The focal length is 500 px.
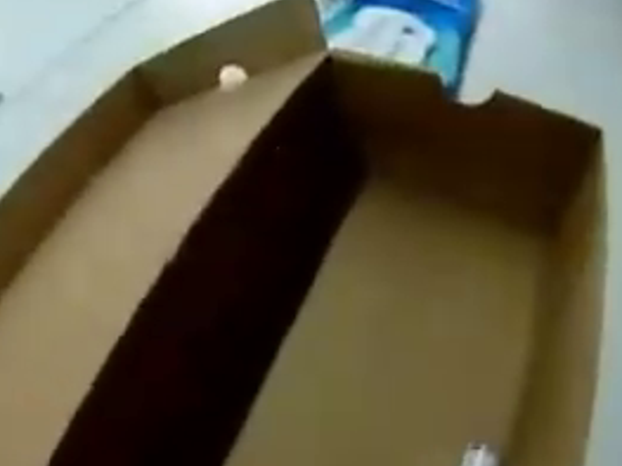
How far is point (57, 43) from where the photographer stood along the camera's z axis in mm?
473

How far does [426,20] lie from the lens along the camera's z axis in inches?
15.93

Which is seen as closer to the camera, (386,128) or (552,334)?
(552,334)

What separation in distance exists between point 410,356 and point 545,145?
0.133 m

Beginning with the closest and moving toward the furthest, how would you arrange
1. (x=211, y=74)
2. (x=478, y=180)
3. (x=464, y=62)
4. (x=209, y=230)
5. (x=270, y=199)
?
1. (x=209, y=230)
2. (x=270, y=199)
3. (x=478, y=180)
4. (x=211, y=74)
5. (x=464, y=62)

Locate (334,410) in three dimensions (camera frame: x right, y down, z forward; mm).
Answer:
(11, 84, 227)

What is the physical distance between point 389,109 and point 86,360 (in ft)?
0.659

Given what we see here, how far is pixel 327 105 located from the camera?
0.895ft

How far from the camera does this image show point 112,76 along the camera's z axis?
418 millimetres

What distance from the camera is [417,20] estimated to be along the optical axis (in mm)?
401

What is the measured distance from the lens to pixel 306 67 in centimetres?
25.6

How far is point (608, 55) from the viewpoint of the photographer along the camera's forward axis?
1.485 ft

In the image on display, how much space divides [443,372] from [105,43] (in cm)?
44.7

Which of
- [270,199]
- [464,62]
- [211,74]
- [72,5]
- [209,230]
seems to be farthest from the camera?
[72,5]

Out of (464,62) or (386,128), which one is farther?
(464,62)

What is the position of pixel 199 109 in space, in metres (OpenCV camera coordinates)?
(-0.069, -0.076, 0.297)

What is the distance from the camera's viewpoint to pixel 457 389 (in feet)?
0.757

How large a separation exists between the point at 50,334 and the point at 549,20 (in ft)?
1.869

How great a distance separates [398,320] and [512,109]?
12.6 cm

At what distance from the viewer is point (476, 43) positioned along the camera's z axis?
44.4 cm

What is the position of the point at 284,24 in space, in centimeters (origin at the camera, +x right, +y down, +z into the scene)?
(-1.6, -12.1, 27.2)

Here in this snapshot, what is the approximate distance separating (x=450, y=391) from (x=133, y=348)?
0.151 m

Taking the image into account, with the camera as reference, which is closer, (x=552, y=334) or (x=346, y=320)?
(x=552, y=334)
